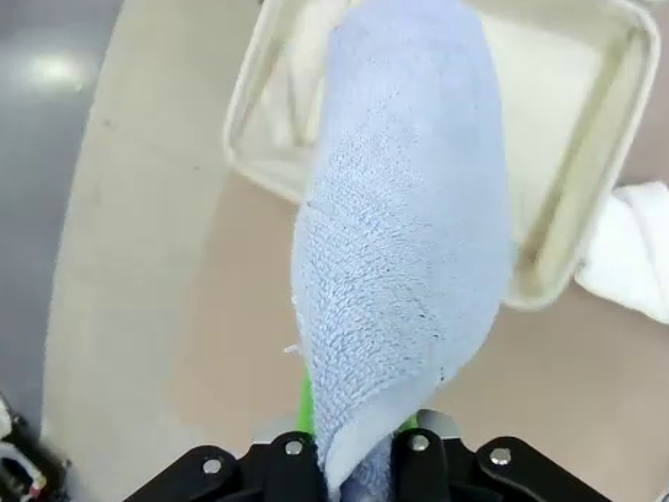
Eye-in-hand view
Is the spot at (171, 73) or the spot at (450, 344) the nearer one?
the spot at (450, 344)
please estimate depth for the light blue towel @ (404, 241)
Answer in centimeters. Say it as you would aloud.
thirteen centimetres
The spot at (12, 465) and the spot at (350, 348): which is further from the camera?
the spot at (12, 465)
